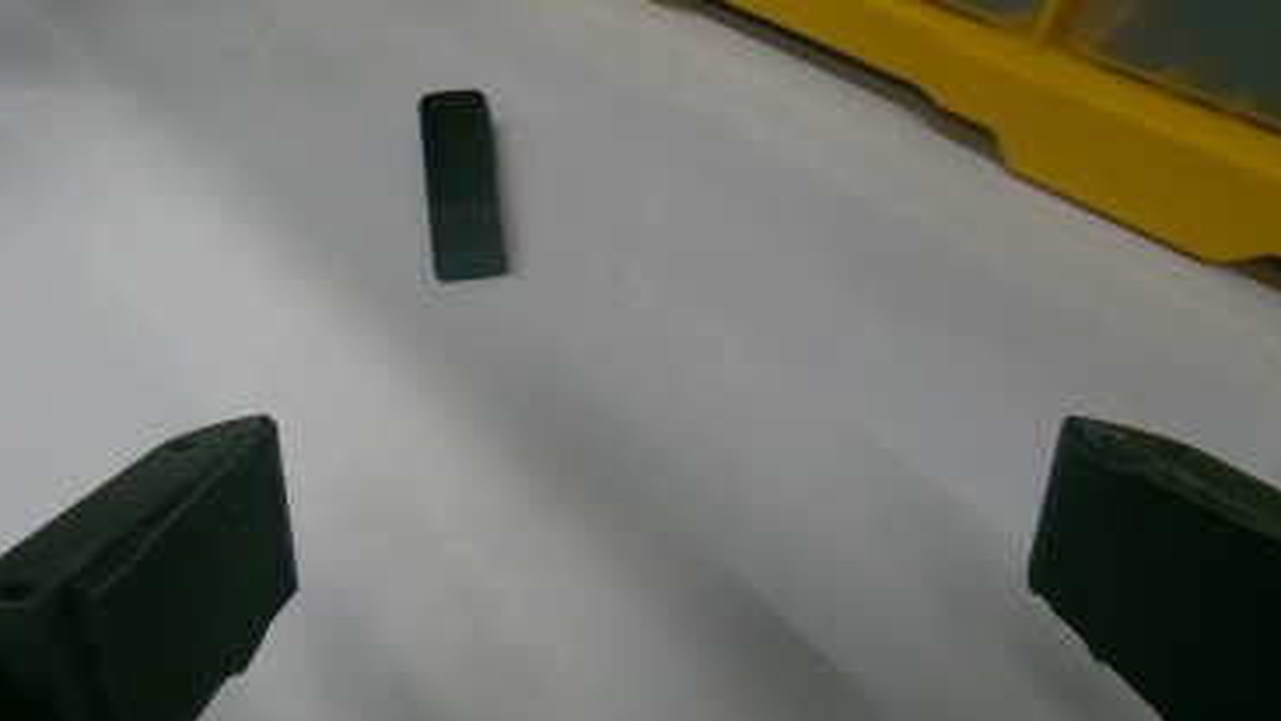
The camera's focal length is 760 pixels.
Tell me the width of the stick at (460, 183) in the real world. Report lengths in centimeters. 1.5 cm
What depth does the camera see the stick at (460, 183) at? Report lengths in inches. 6.8 in
